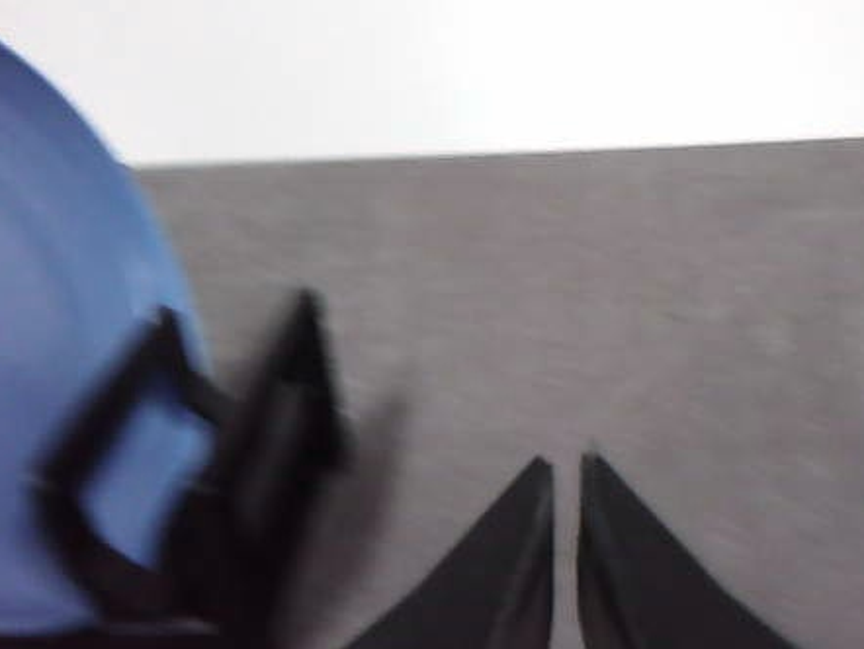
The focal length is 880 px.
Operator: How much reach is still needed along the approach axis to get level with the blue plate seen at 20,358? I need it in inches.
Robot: 6.8
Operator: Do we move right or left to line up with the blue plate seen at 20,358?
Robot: left
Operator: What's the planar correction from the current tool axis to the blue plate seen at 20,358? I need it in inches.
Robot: left 7.4, then down 2.6
